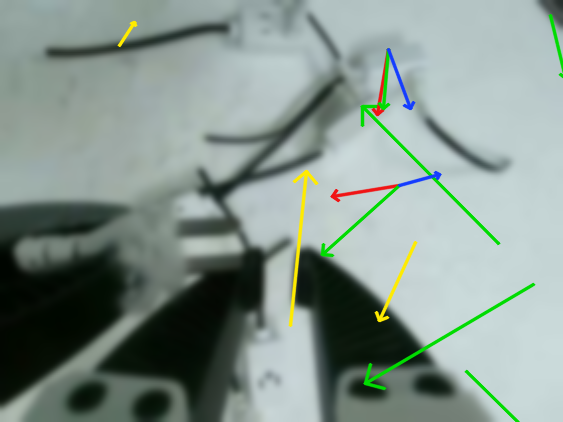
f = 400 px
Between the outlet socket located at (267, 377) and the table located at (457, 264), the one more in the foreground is the outlet socket.
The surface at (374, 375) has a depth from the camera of eight centimetres.
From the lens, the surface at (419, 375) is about eight centimetres away.
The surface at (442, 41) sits thirty-five centimetres from the camera.
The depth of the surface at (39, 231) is thirteen centimetres.
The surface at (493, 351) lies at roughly thirty-four centimetres from the camera.
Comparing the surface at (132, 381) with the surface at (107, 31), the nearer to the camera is the surface at (132, 381).
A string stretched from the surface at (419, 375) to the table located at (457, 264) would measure twenty-eight centimetres.
